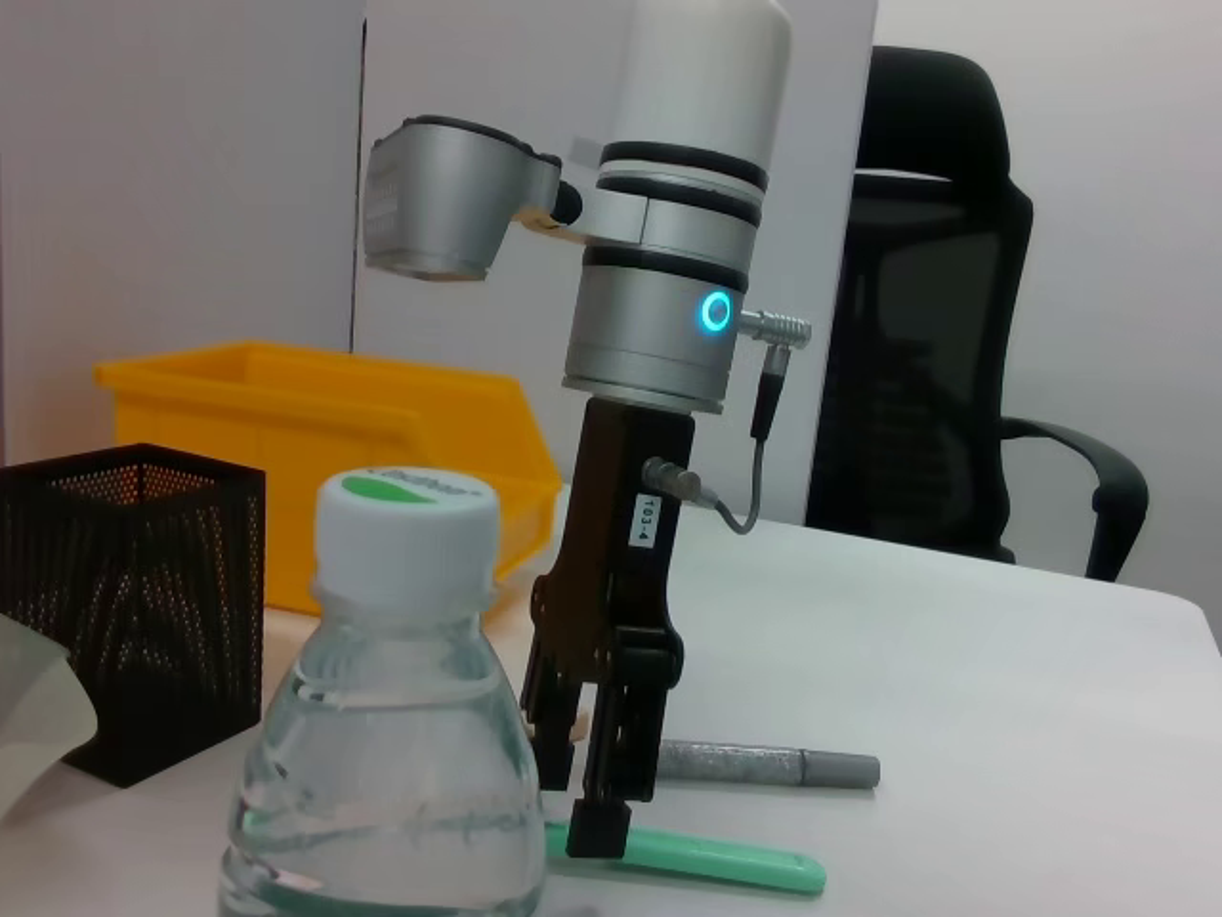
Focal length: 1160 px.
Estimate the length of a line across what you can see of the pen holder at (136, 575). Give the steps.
Actual size ≈ 14.2 cm
Edge pixels: (132, 446), (132, 784)
Size in the image = 784 − 446 = 338 px
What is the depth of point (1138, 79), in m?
2.254
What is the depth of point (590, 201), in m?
0.369
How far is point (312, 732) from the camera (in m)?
0.201
